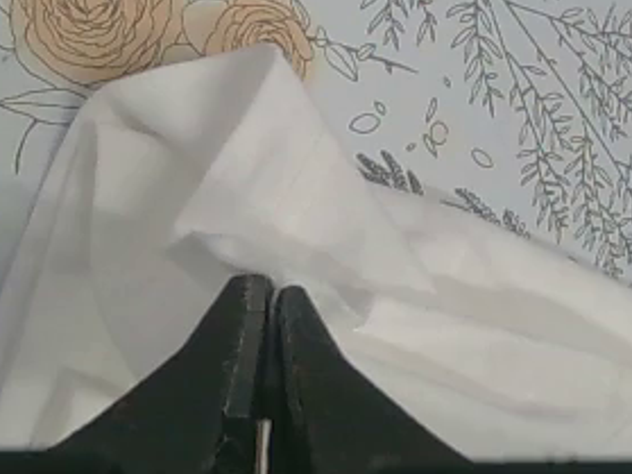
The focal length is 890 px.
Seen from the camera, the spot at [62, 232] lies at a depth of 19 centimetres.
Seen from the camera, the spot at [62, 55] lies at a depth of 19 centimetres.
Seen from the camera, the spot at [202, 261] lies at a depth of 20 centimetres.
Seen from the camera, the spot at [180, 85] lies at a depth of 20 centimetres.
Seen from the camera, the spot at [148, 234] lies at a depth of 20 centimetres.
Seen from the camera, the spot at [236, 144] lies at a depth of 20 centimetres.
